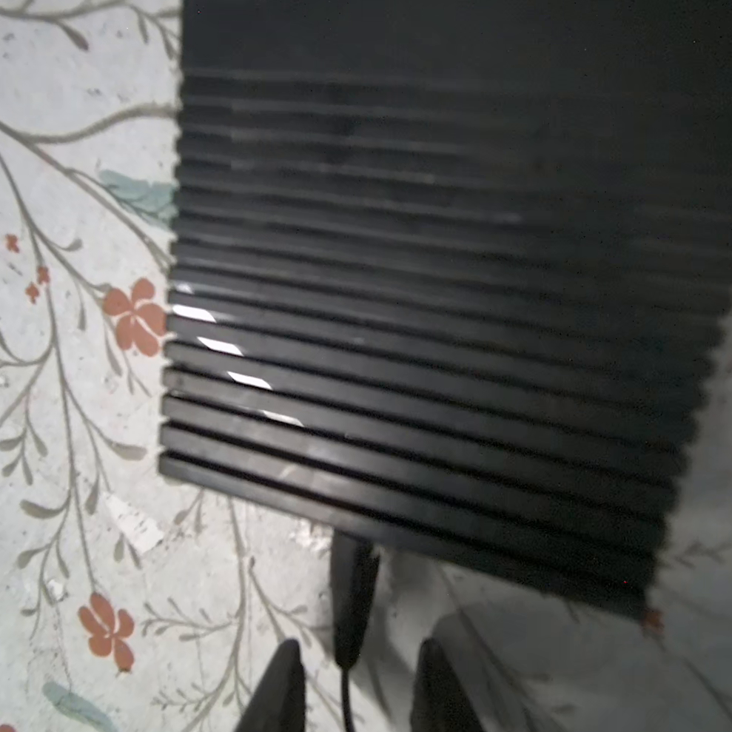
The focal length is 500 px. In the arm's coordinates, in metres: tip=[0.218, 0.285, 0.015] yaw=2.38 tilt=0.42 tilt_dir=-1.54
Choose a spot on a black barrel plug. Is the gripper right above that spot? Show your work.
Black barrel plug: at (354, 604)
Where the gripper would land: (357, 659)
Gap right in the image ≈ 0.000 m
Gap up in the image ≈ 0.013 m
Image right, in the arm's axes = (cos(yaw), sin(yaw)) = (cos(2.38), sin(2.38)) = (-0.724, 0.690)
Image up, in the arm's axes = (-sin(yaw), cos(yaw)) = (-0.690, -0.724)
Move = gap right × image right + gap up × image up = 0.000 × (-0.724, 0.690) + 0.013 × (-0.690, -0.724) = (-0.009, -0.009) m
Target = tip + move = (0.218, 0.285) + (-0.009, -0.009) = (0.209, 0.276) m
Length of the move = √((-0.009)² + (-0.009)²) = 0.013 m
Lined up (within 0.02 m)? 0.013 < 0.02, so yes
